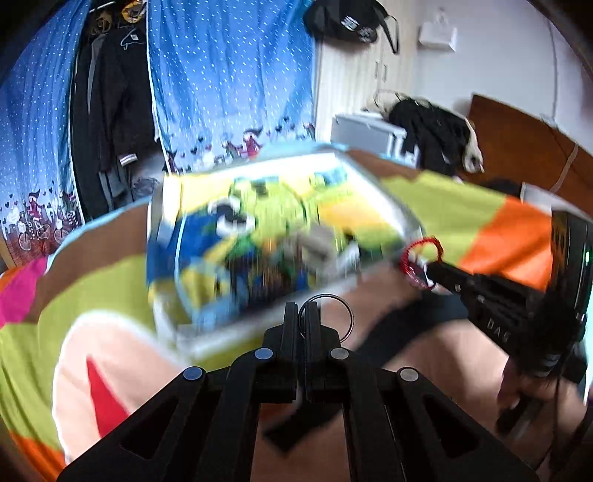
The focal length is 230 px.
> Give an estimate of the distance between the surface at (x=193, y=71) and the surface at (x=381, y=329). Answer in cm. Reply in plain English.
The actual distance between the surface at (x=193, y=71) and the surface at (x=381, y=329) is close to 92.6 centimetres.
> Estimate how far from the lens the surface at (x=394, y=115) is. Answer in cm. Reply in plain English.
The surface at (x=394, y=115) is at a depth of 68.7 centimetres.
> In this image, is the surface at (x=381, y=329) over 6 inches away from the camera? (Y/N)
Y
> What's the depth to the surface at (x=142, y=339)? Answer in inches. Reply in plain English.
The camera sees the surface at (x=142, y=339) at a depth of 6.6 inches.
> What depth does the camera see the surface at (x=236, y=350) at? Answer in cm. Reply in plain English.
In this image, the depth of the surface at (x=236, y=350) is roughly 18.8 centimetres.
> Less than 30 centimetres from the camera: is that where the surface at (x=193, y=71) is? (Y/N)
N
